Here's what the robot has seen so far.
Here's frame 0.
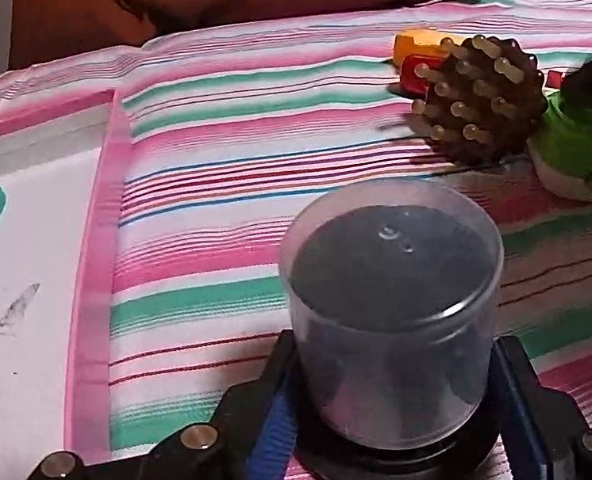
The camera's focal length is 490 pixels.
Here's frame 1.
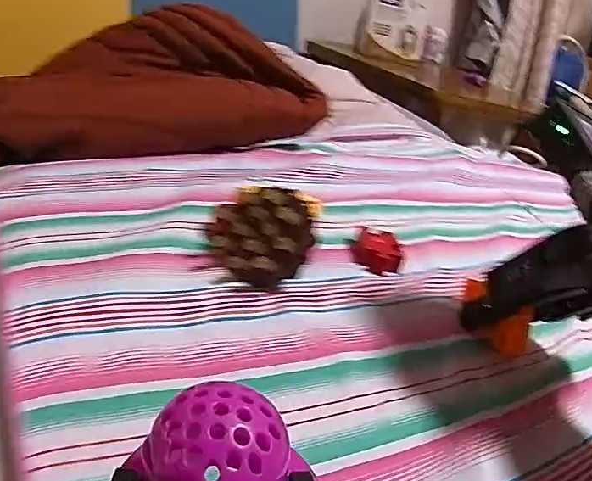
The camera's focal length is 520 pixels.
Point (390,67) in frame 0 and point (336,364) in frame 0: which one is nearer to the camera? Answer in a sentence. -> Point (336,364) in frame 0 sits closer.
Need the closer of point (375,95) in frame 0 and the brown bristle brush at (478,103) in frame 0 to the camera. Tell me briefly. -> the brown bristle brush at (478,103) in frame 0
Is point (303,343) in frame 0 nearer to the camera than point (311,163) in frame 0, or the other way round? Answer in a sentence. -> Point (303,343) in frame 0 is closest.
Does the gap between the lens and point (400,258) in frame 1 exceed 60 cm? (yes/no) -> No.
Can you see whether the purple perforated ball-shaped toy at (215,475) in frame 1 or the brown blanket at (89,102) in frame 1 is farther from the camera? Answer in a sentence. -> That's the brown blanket.
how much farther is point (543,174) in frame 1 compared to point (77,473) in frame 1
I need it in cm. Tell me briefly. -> About 57.7 cm.
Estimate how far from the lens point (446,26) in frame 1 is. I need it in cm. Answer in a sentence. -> The camera is 161.0 cm from point (446,26) in frame 1.
